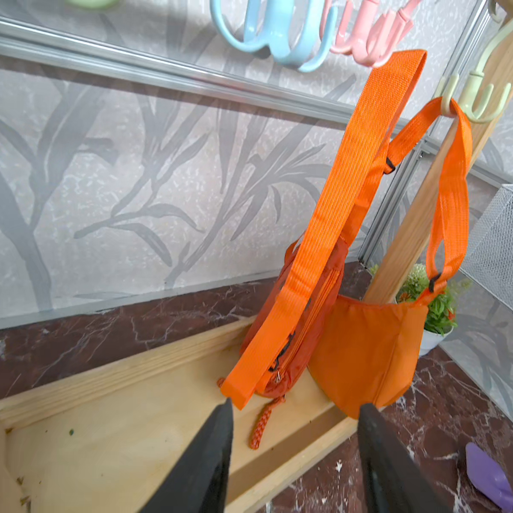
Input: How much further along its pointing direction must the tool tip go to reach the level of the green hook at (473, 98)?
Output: Roughly 296 mm
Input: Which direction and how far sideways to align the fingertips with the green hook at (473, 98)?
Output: Right: 199 mm
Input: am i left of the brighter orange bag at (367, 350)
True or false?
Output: True
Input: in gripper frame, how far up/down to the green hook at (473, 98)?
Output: Up: 89 mm
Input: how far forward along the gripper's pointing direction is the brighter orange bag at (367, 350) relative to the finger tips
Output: Roughly 269 mm
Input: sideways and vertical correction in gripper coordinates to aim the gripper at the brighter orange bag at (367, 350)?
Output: Right: 110 mm, down: 233 mm
